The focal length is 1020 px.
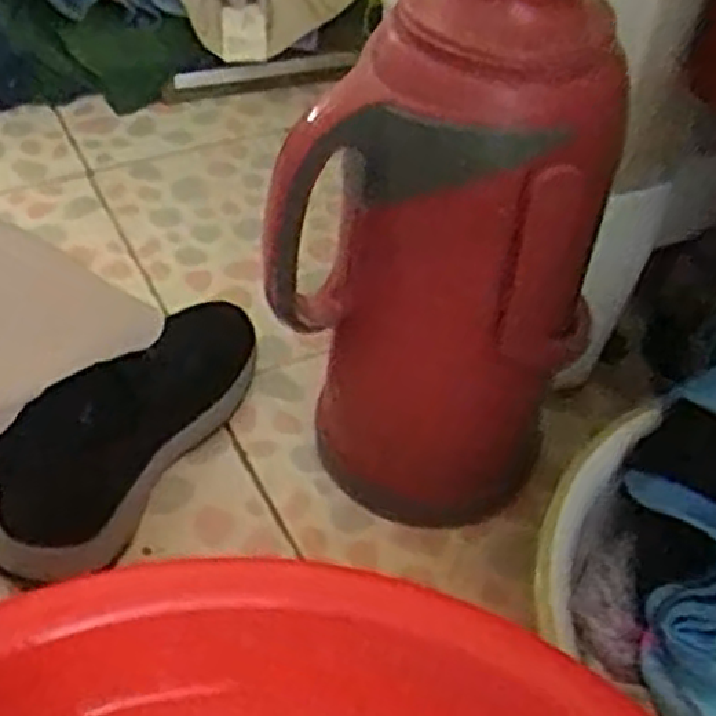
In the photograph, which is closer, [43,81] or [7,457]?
[7,457]

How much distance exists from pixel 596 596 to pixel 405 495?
15.1cm

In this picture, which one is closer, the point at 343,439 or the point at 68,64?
the point at 343,439

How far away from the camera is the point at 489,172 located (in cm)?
47.7

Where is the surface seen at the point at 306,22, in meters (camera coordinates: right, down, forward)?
(-0.049, -0.315, 0.939)

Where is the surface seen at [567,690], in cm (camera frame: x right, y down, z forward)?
(8.8, 13.8, 43.3)

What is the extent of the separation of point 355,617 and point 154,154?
0.561 m

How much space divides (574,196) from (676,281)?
0.275 meters

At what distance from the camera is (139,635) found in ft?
1.475

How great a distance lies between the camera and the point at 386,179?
0.508 meters

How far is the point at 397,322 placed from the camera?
593mm

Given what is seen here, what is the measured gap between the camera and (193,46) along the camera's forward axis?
3.021 feet

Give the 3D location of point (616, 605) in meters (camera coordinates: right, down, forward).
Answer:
(0.137, 0.130, 0.546)

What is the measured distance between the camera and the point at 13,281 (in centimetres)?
47.7

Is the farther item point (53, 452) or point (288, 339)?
point (288, 339)

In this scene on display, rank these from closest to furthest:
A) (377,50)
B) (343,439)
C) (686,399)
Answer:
(377,50) → (686,399) → (343,439)

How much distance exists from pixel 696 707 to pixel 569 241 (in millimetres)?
230

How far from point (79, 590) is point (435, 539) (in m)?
0.274

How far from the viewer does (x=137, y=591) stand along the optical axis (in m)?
0.452

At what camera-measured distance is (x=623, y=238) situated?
0.675 m

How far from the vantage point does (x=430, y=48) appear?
0.469 m

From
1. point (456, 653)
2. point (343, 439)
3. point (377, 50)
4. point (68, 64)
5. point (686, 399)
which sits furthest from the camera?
point (68, 64)

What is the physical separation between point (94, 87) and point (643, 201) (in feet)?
1.743
